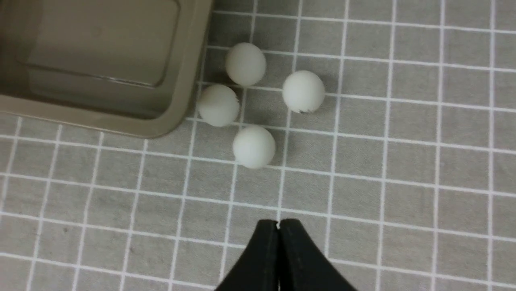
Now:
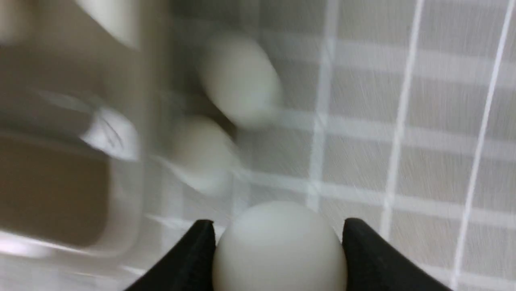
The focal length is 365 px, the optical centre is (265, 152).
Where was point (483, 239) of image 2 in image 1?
[398, 156]
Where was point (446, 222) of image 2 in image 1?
[372, 145]
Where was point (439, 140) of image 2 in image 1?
[361, 92]
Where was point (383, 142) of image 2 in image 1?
[327, 96]
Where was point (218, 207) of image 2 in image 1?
[221, 146]
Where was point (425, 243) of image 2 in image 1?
[361, 161]
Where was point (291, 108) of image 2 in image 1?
[269, 77]
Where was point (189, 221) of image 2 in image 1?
[201, 157]
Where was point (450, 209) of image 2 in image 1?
[374, 136]
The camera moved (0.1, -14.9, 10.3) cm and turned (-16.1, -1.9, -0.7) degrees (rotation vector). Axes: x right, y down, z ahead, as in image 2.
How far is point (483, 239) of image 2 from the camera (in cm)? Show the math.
In image 1: (398, 156)
Lens distortion: small
Without the rotation = (398, 156) rotated by (16.1, 1.9, 0.7) degrees = (418, 52)
Shift in y = 52 − 239 = -187 px
Pixels from centre = 52 − 152 = -100 px
Depth = (focal length × move down − pixels from centre × move ahead) ÷ shift = (365 × (-14.9) − (-100) × 10.3) ÷ (-187) = (-5438.5 − (-1030)) ÷ (-187) = -4408.5 ÷ (-187) = 23.6 cm
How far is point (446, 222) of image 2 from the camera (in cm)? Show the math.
In image 1: (372, 145)
Lens distortion: small
Without the rotation = (372, 145) rotated by (16.1, 1.9, 0.7) degrees = (391, 40)
Shift in y = 40 − 222 = -182 px
Pixels from centre = 40 − 152 = -112 px
Depth = (focal length × move down − pixels from centre × move ahead) ÷ shift = (365 × (-14.9) − (-112) × 10.3) ÷ (-182) = (-5438.5 − (-1153.6)) ÷ (-182) = -4284.9 ÷ (-182) = 23.5 cm
